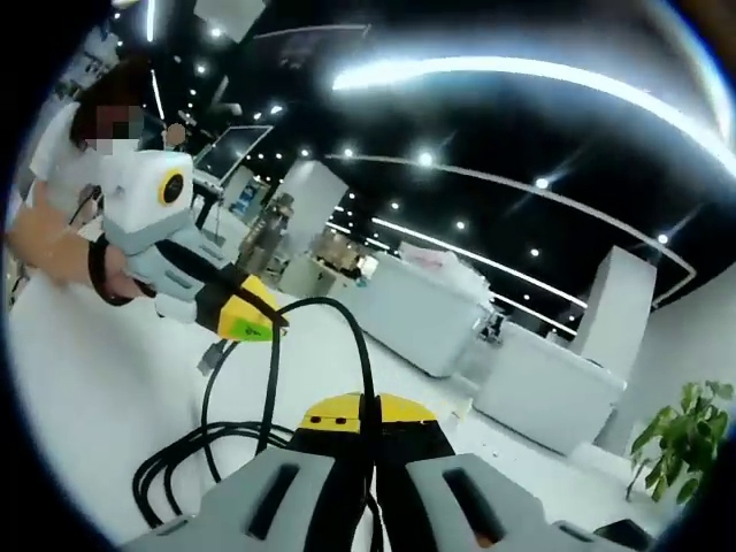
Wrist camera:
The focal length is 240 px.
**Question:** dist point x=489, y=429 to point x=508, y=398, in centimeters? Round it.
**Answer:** 11cm

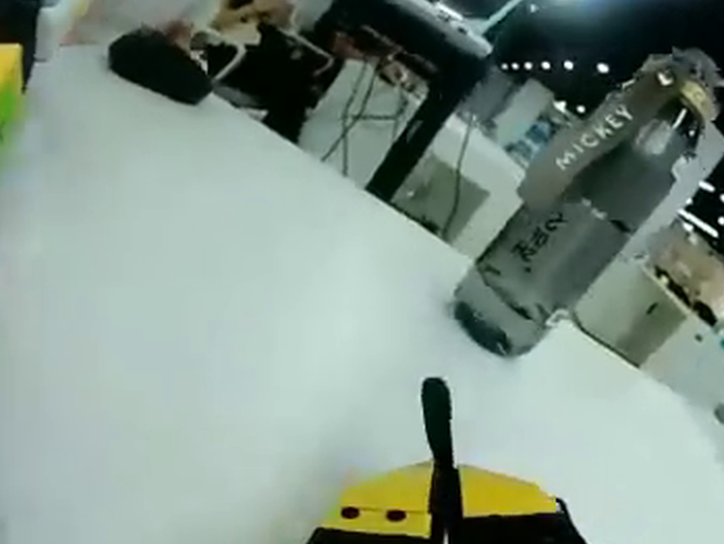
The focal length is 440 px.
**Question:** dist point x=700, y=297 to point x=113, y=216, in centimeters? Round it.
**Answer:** 425cm

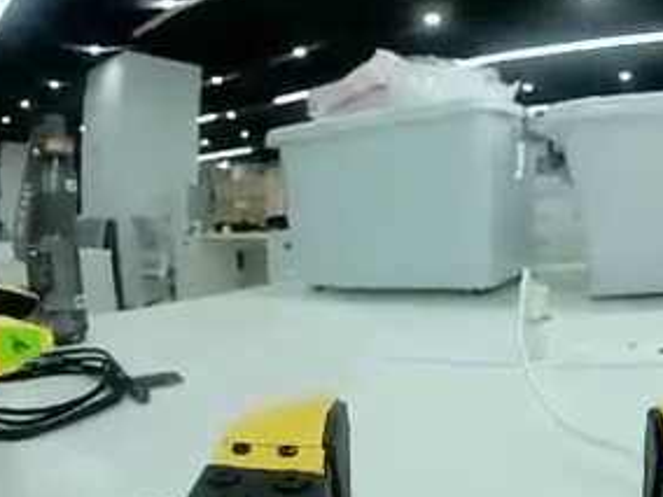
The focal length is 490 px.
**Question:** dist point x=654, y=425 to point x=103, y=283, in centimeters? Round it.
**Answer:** 250cm

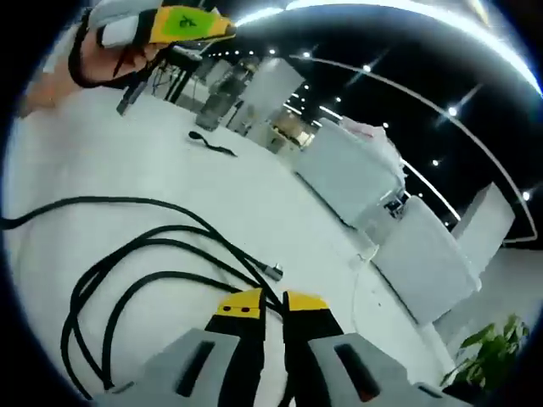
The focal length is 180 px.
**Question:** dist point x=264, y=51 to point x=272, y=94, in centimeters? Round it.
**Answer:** 158cm

